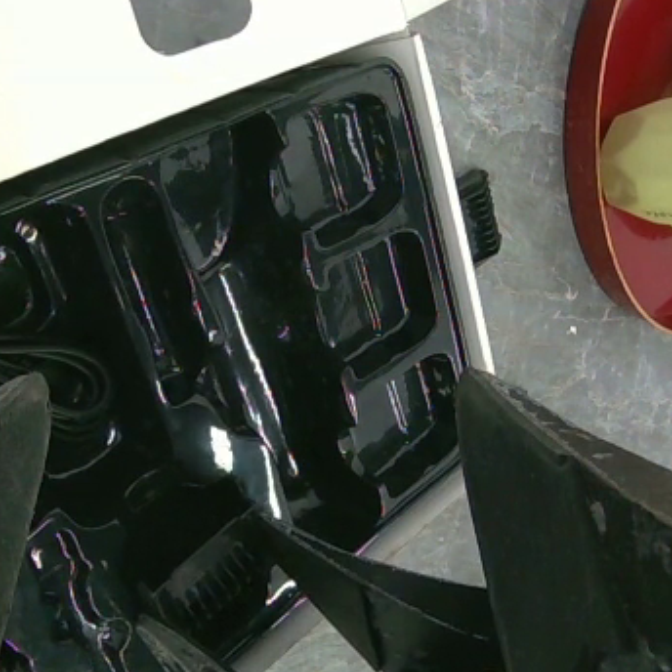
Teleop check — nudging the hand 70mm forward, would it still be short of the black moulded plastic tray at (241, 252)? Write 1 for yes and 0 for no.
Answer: 1
